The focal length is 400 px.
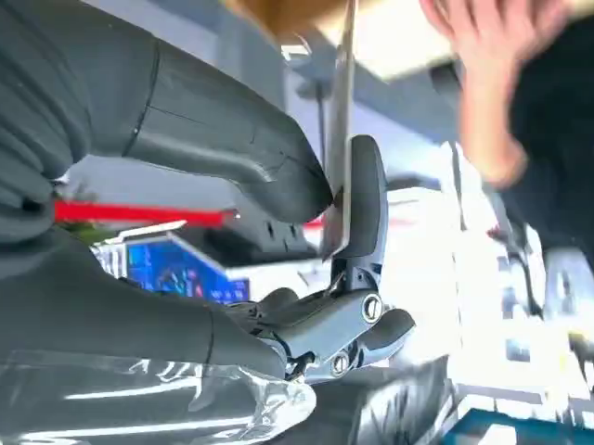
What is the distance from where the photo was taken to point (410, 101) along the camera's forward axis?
9.110 ft

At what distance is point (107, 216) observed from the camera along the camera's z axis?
1.173 m

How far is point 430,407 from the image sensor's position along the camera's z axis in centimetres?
312.6

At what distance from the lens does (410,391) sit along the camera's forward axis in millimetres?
2829

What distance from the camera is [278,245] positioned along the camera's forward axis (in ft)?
4.063

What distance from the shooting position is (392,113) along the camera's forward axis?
9.820 feet
